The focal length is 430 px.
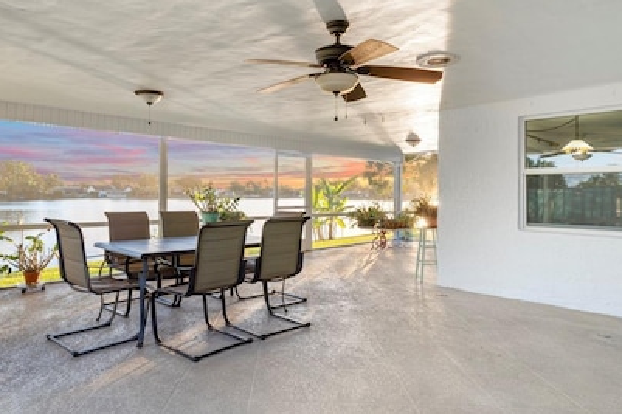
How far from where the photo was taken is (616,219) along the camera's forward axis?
16.1 feet

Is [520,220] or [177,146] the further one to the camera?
[177,146]

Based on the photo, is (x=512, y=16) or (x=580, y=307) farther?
(x=580, y=307)

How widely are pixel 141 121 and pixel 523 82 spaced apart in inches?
197

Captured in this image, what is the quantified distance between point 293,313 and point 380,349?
1222mm

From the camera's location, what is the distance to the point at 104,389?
8.72 feet

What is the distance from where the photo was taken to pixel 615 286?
15.9 feet

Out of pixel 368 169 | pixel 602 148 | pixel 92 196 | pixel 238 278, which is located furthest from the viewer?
pixel 368 169

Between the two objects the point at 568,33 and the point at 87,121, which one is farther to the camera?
the point at 87,121

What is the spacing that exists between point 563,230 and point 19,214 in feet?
22.1

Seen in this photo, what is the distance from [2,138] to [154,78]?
10.3 feet

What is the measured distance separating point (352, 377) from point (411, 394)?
15.9 inches

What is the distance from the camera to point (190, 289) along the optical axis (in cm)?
339

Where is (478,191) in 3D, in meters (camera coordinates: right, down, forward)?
(2.08, -0.21, 5.70)

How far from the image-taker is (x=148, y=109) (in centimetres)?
576

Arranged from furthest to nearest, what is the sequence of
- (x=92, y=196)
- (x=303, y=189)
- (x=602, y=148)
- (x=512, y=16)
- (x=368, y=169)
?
1. (x=368, y=169)
2. (x=303, y=189)
3. (x=92, y=196)
4. (x=602, y=148)
5. (x=512, y=16)

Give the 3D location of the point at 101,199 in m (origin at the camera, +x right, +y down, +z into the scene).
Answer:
(-3.34, -0.13, 6.56)

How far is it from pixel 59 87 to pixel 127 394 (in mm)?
3440

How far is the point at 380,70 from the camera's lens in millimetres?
3062

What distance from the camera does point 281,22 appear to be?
287 cm

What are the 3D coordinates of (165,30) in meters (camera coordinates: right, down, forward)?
(-1.05, -1.27, 2.97)

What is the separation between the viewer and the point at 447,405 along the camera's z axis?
269 centimetres

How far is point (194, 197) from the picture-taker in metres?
6.97
